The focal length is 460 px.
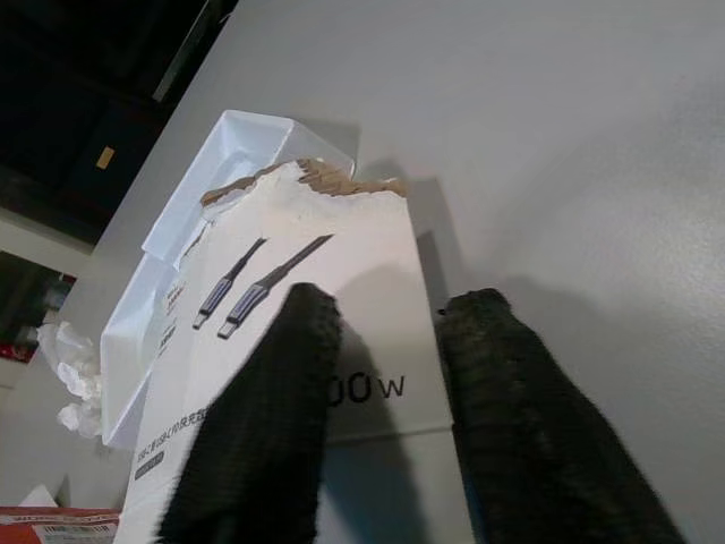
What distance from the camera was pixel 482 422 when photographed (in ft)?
0.248

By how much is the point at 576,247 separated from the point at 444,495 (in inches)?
2.27

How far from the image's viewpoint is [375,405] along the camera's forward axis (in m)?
0.092

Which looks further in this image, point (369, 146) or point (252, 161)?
point (252, 161)

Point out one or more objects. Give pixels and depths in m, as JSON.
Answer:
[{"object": "packaging", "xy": [380, 312], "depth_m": 0.108}]

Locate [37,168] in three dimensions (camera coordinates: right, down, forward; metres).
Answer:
(-0.662, -0.200, 0.939)

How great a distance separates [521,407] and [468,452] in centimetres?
1.4

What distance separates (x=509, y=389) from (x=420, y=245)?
6.7 cm

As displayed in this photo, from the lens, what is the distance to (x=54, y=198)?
980 mm

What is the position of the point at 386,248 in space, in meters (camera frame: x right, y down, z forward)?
(0.007, -0.005, 0.128)

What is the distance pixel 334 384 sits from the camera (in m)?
0.097

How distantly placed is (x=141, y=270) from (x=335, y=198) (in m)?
0.171

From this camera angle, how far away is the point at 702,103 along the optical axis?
94 millimetres

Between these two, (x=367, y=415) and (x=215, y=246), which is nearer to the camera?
(x=367, y=415)

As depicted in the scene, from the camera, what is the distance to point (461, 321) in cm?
9.0

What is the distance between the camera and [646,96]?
0.103 meters

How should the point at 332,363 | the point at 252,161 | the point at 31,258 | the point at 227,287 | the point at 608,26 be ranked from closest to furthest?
the point at 332,363, the point at 608,26, the point at 227,287, the point at 252,161, the point at 31,258

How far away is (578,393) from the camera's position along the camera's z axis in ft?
0.242
